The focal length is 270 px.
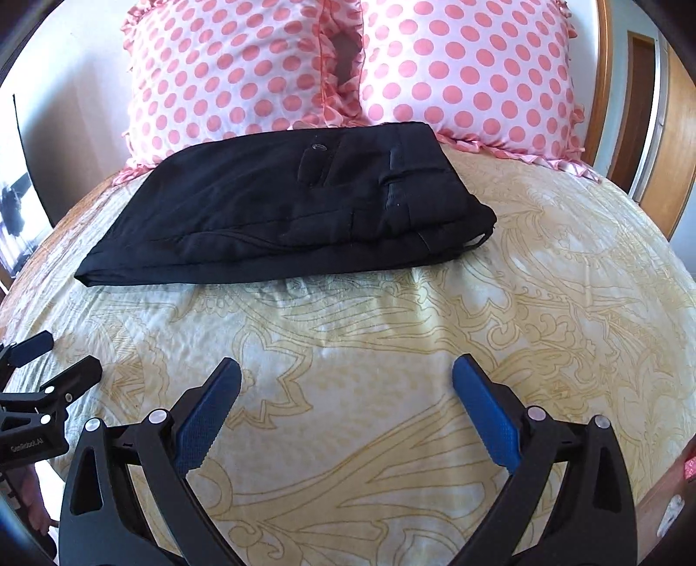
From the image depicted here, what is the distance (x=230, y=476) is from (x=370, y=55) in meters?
0.491

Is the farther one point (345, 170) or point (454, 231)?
point (345, 170)

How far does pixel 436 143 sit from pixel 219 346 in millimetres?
225

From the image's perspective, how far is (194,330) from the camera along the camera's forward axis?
0.133 metres

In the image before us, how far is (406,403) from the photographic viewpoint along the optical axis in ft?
0.344

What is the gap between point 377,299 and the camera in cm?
14.5

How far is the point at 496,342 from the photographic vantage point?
0.119 metres

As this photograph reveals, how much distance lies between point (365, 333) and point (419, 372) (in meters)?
0.033

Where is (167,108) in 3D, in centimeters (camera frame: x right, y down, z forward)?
(-30.5, -29.6, 30.3)

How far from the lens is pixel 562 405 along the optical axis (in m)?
0.090

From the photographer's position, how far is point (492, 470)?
0.257ft

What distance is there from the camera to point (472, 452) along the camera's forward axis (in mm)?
86

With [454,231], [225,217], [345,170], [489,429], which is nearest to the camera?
[489,429]

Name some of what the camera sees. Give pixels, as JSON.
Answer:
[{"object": "wooden door", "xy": [670, 153]}]

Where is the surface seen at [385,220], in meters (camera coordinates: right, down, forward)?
(0.020, -0.034, 0.138)

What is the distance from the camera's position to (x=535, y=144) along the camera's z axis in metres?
0.291

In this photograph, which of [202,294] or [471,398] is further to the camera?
[202,294]

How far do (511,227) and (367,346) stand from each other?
6.28 inches
